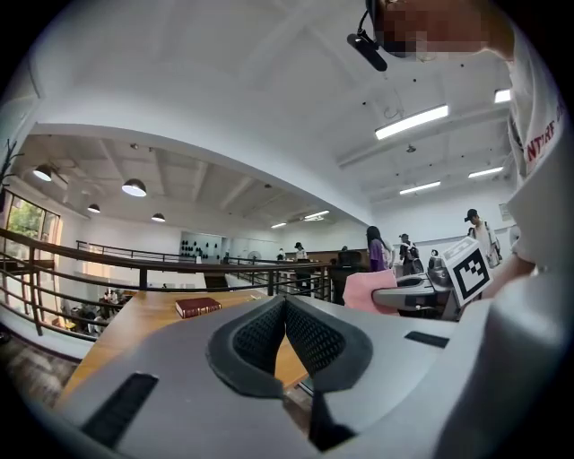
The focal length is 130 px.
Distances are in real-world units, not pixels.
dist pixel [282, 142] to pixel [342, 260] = 6 feet
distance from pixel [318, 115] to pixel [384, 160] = 7 feet
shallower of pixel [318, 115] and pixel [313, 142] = pixel [318, 115]
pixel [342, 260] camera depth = 5 feet
